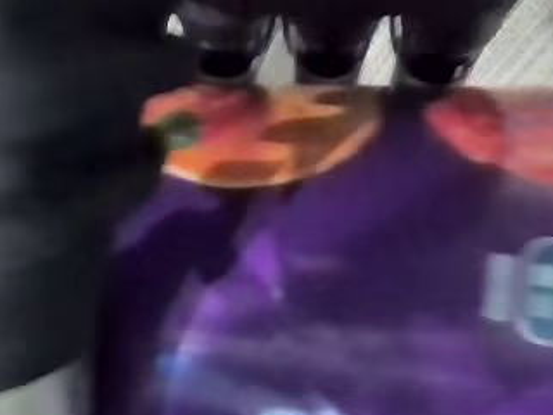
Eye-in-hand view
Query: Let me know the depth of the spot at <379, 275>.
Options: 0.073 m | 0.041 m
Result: 0.073 m
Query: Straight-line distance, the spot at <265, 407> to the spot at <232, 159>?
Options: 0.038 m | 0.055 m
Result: 0.038 m
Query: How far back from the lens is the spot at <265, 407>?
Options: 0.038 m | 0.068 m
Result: 0.068 m
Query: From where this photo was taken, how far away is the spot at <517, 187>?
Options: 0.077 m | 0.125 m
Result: 0.077 m
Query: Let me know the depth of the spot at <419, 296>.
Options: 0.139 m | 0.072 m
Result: 0.072 m
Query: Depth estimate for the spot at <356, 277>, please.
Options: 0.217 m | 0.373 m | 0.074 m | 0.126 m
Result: 0.074 m
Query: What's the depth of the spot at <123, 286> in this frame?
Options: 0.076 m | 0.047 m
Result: 0.076 m
